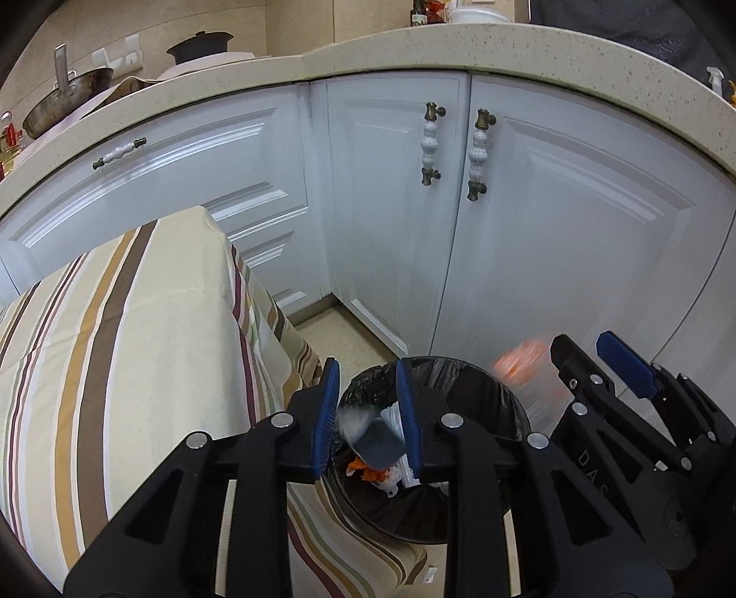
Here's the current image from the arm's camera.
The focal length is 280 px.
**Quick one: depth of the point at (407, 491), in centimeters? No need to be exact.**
32 cm

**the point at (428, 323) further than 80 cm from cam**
nope

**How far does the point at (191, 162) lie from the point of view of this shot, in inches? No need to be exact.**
17 in

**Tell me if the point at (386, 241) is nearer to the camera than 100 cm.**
yep

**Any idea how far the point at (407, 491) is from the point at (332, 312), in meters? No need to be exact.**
0.72 m

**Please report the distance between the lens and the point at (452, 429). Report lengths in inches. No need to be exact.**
3 in

